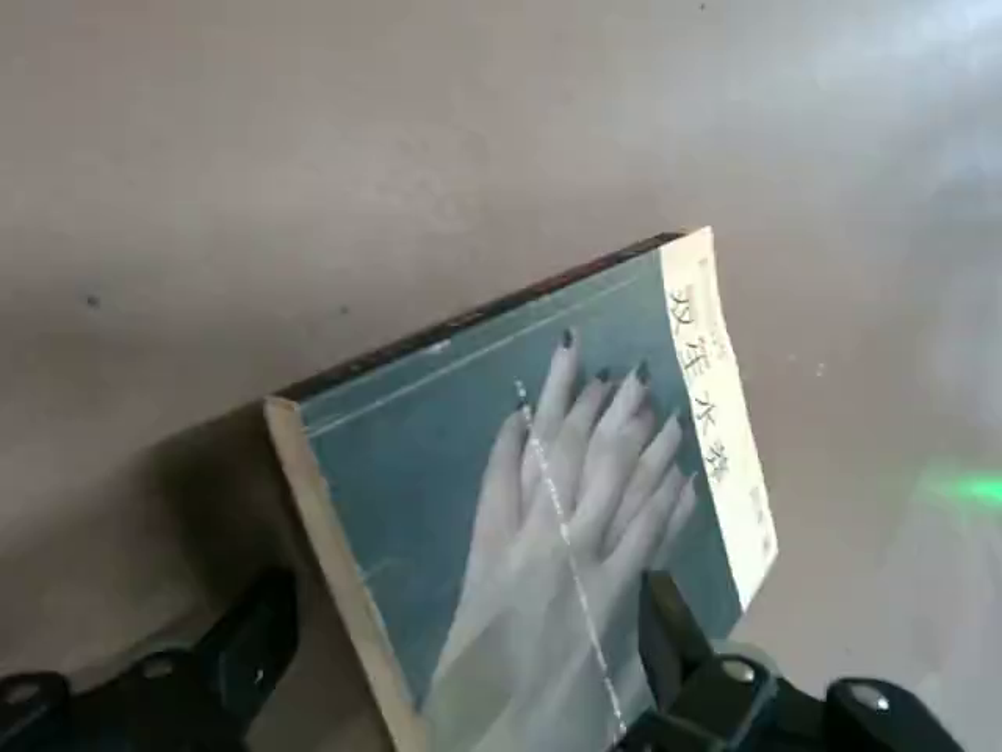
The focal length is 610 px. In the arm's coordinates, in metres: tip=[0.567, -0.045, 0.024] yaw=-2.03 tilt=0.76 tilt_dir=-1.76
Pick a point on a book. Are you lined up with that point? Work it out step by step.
Book: pixel (492, 470)
Going straight down, the gripper lands at: (471, 581)
Gap right in the image ≈ 0.005 m
Gap up in the image ≈ 0.028 m
Image right, in the arm's axes = (cos(yaw), sin(yaw)) = (cos(-2.03), sin(-2.03)) = (-0.443, -0.896)
Image up, in the arm's axes = (-sin(yaw), cos(yaw)) = (0.896, -0.443)
Move = gap right × image right + gap up × image up = 0.005 × (-0.443, -0.896) + 0.028 × (0.896, -0.443) = (0.023, -0.017) m
New position = tip + move = (0.567, -0.045) + (0.023, -0.017) = (0.590, -0.062) m
Distance to move = √(0.023² + (-0.017)²) = 0.029 m
Lined up (within 0.02 m)? 0.029 ≥ 0.02, so no
